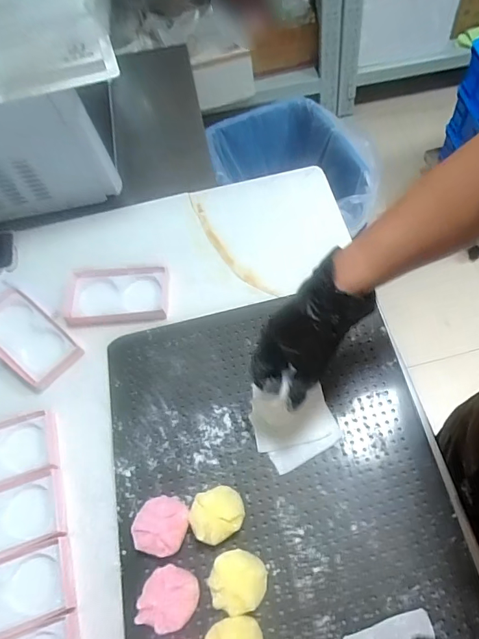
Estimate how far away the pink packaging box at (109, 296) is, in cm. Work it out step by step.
Opposite edges: (64, 299), (169, 294)
Real size ≈ 15.5 cm
Size in pixels = √((169 − 64)² + (299 − 294)²) = 105 px
Focal length ≈ 450 px
Depth = focal length × real size / size in pixels = 450 × 15.5 / 105 = 66.4 cm
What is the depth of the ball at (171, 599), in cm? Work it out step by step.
Opposite edges: (184, 569), (155, 633)
Real size ≈ 7.7 cm
Size in pixels = √((184 − 155)² + (633 − 569)²) = 70 px
Depth = focal length × real size / size in pixels = 450 × 7.7 / 70 = 49.5 cm
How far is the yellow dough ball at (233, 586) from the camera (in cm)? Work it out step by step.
Opposite edges: (236, 548), (236, 616)
Real size ≈ 7.5 cm
Size in pixels = 616 − 548 = 68 px
Depth = focal length × real size / size in pixels = 450 × 7.5 / 68 = 49.6 cm
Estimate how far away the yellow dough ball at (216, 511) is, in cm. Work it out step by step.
Opposite edges: (216, 486), (216, 545)
Real size ≈ 7.0 cm
Size in pixels = 545 − 486 = 59 px
Depth = focal length × real size / size in pixels = 450 × 7.0 / 59 = 53.4 cm
